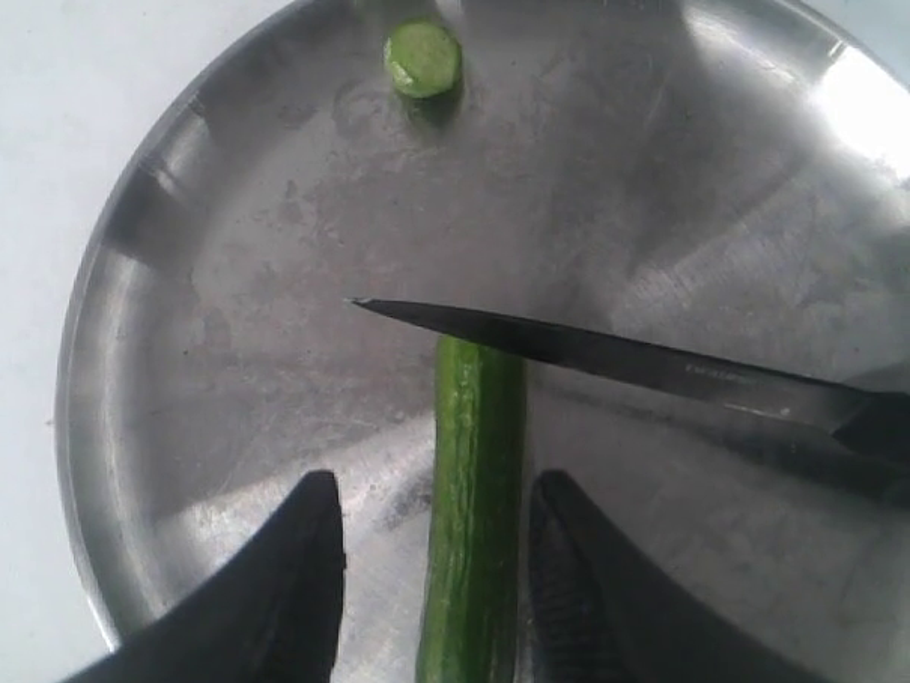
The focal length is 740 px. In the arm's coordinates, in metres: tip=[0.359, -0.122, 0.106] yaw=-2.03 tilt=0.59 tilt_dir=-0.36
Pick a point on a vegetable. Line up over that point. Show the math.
Vegetable: pixel (467, 646)
Going straight down, the gripper lands at: (448, 516)
Error right in the image: about 0.005 m
Error up in the image: about -0.028 m
Image right, in the arm's axes = (cos(yaw), sin(yaw)) = (cos(-2.03), sin(-2.03)) = (-0.443, -0.896)
Image up, in the arm's axes = (-sin(yaw), cos(yaw)) = (0.896, -0.443)
Move = error right * image right + error up * image up = 0.005 * (-0.443, -0.896) + (-0.028) * (0.896, -0.443) = (-0.027, 0.008) m
Goal = tip + move = (0.359, -0.122) + (-0.027, 0.008) = (0.332, -0.114) m
Distance to move = sqrt((-0.027)^2 + 0.008^2) = 0.028 m
Lined up already (within 0.02 m)? 0.028 >= 0.02, so no
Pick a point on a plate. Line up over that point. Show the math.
Plate: pixel (661, 172)
Going straight down, the gripper lands at: (448, 516)
Error right in the image: about 0.062 m
Error up in the image: about 0.098 m
Image right, in the arm's axes = (cos(yaw), sin(yaw)) = (cos(-2.03), sin(-2.03)) = (-0.443, -0.896)
Image up, in the arm's axes = (-sin(yaw), cos(yaw)) = (0.896, -0.443)
Move = error right * image right + error up * image up = 0.062 * (-0.443, -0.896) + 0.098 * (0.896, -0.443) = (0.060, -0.099) m
Goal = tip + move = (0.359, -0.122) + (0.060, -0.099) = (0.419, -0.221) m
Distance to move = sqrt(0.060^2 + (-0.099)^2) = 0.116 m
Lined up already (within 0.02 m)? 0.116 >= 0.02, so no
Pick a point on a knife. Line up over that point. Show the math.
Knife: pixel (784, 394)
Going straight down, the gripper lands at: (448, 516)
Error right in the image: about 0.082 m
Error up in the image: about 0.029 m
Image right, in the arm's axes = (cos(yaw), sin(yaw)) = (cos(-2.03), sin(-2.03)) = (-0.443, -0.896)
Image up, in the arm's axes = (-sin(yaw), cos(yaw)) = (0.896, -0.443)
Move = error right * image right + error up * image up = 0.082 * (-0.443, -0.896) + 0.029 * (0.896, -0.443) = (-0.010, -0.086) m
Goal = tip + move = (0.359, -0.122) + (-0.010, -0.086) = (0.349, -0.208) m
Distance to move = sqrt((-0.010)^2 + (-0.086)^2) = 0.087 m
Lined up already (within 0.02 m)? 0.087 >= 0.02, so no
